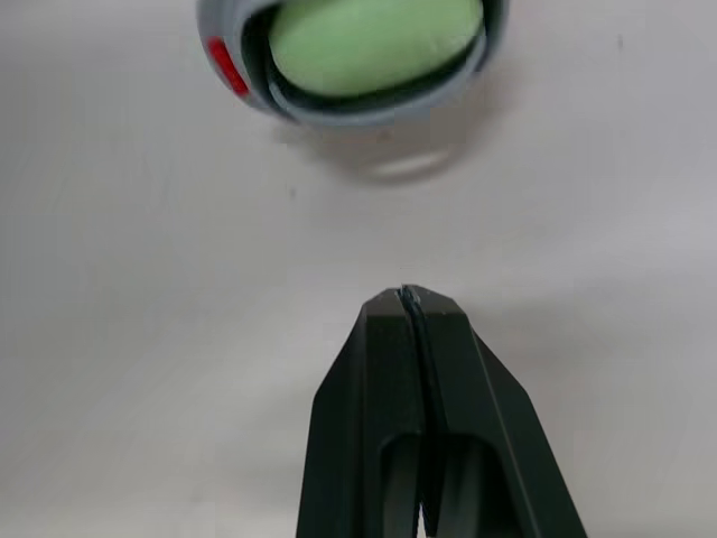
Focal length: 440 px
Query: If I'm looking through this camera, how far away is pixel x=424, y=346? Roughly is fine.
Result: 7cm
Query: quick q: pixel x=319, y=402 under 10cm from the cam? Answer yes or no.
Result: Yes
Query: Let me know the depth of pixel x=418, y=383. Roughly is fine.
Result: 6cm
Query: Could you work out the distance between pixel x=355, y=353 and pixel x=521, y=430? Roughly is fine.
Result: 3cm
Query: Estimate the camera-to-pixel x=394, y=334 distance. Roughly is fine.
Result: 7cm
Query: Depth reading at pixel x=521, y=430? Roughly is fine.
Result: 6cm
